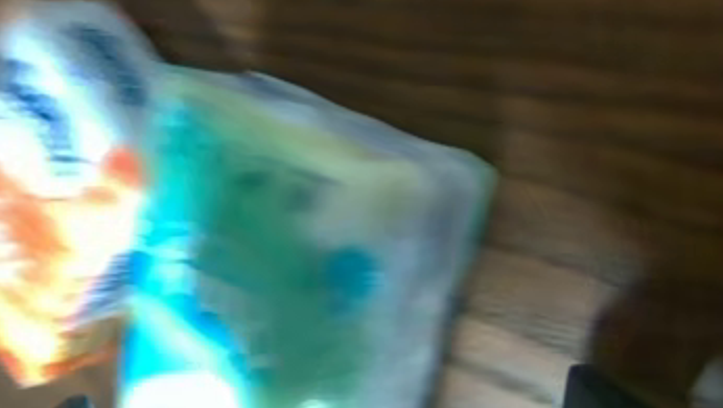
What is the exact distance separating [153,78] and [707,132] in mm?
98

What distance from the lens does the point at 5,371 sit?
0.705ft

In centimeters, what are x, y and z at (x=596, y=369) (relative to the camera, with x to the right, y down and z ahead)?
(3.4, 2.4, 10.3)

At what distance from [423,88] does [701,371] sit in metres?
0.06

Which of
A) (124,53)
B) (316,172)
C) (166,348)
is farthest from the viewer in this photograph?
(124,53)

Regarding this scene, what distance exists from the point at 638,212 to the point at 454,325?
3.5 cm

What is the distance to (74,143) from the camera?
0.12m

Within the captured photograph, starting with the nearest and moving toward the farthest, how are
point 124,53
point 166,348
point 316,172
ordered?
point 316,172
point 166,348
point 124,53

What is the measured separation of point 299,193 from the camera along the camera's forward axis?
0.09 metres

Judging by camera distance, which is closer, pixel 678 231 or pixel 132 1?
pixel 678 231

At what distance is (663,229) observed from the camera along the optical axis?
9.5cm

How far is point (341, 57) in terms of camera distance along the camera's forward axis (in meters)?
0.12

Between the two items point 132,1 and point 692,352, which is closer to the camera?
point 692,352

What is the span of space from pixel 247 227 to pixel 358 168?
0.02 metres

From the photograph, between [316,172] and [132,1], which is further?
[132,1]

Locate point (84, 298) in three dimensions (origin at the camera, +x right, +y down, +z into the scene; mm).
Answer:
(-56, 19, 134)

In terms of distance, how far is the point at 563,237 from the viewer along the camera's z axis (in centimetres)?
10.3

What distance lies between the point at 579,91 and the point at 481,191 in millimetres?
21

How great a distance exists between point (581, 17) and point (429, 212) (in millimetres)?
35

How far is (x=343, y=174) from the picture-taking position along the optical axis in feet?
0.29

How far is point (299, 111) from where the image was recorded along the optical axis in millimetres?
105

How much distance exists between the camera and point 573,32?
0.10 metres

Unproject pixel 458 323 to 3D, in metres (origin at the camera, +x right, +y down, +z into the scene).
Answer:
(0.016, 0.020, 0.115)
